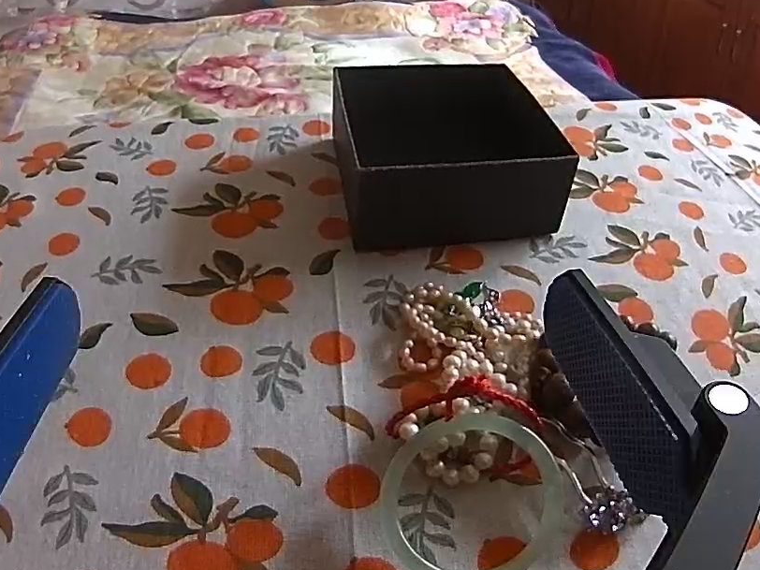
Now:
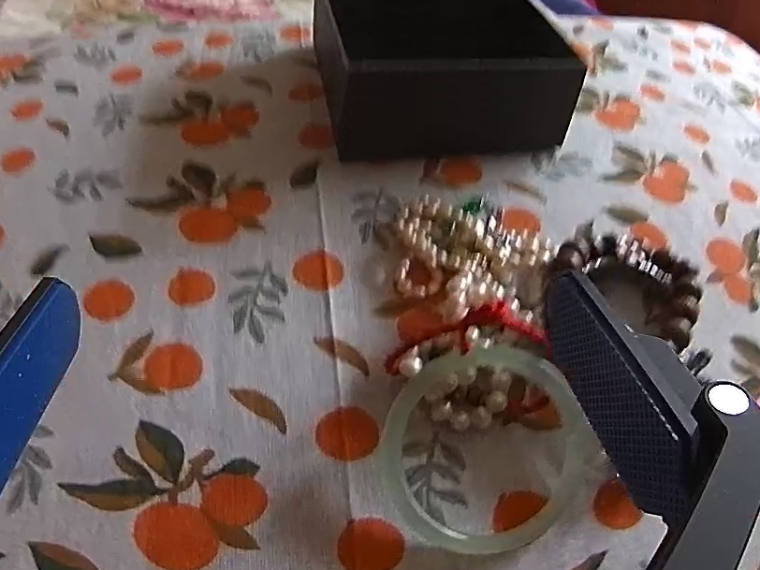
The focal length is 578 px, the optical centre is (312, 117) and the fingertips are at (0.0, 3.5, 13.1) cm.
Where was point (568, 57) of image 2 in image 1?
[562, 149]
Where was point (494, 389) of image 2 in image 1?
[482, 450]
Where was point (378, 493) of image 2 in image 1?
[378, 537]
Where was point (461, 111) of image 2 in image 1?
[464, 205]
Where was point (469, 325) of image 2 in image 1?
[461, 395]
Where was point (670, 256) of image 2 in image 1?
[655, 330]
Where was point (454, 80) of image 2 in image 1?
[457, 178]
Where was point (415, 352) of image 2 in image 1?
[412, 417]
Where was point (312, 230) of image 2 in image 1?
[328, 313]
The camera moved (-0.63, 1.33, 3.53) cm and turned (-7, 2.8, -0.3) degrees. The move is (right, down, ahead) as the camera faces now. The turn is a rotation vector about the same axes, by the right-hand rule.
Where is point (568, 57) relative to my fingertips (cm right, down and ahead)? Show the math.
Same point in image 1: (562, 149)
Lens distortion: noticeable, but triangulation still works here
Corrected for the turn = (562, 149) rotated by (7, -2.8, 0.3) degrees = (529, 80)
Disparity in x = 529 - 568 = -39 px
Pixels from centre = 529 - 312 = 217 px
Depth = (focal length * move right - pixels from centre * move ahead) / disparity = (578 * (-0.63) - 217 * 3.53) / (-39) = (-364.14 - 766.01) / (-39) = -1130.15 / (-39) = 29.0 cm
Right of the camera ~ 13.9 cm
Down from the camera ~ -3.2 cm
Offset = (right, down, depth) - fingertips = (13.9, -3.2, 29.0) - (0.0, 3.5, 13.1) = (13.9, -6.7, 15.9) cm
If I closed now, would that point be between the fingertips? no
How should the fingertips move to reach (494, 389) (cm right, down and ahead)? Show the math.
Same point in image 1: (482, 450)
Lens distortion: too large to triangulate
Depth by eye ~ 17.8 cm
Right of the camera ~ 6.4 cm
Down from the camera ~ 9.5 cm
Offset = (right, down, depth) - fingertips = (6.4, 9.5, 17.8) - (0.0, 3.5, 13.1) = (6.4, 6.0, 4.7) cm
If I closed now, would that point be between the fingertips? no
